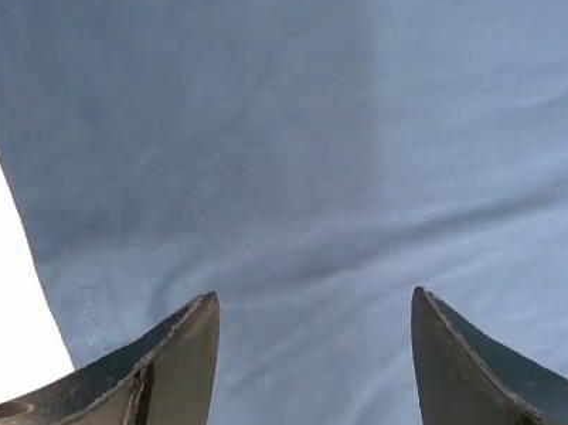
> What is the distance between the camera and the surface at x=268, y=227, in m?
Approximately 0.197 m.
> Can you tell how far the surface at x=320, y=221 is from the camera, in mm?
Approximately 203 mm.
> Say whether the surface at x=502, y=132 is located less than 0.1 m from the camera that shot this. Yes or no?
No.
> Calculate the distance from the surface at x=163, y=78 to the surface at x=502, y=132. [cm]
Approximately 12.8 cm.
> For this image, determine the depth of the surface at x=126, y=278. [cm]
Approximately 18.8 cm.
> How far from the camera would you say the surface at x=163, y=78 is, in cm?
Approximately 16.9 cm.
